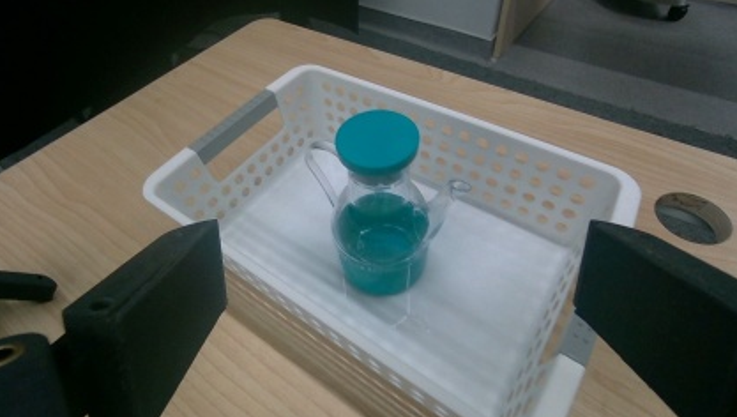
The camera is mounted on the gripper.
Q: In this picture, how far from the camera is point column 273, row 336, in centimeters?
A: 25.4 cm
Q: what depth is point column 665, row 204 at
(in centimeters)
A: 31.6 cm
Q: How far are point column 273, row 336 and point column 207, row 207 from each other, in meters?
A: 0.109 m
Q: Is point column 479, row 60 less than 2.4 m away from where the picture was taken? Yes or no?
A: yes
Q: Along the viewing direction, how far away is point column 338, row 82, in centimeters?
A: 31.3 cm
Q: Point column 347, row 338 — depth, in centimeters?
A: 17.5 cm
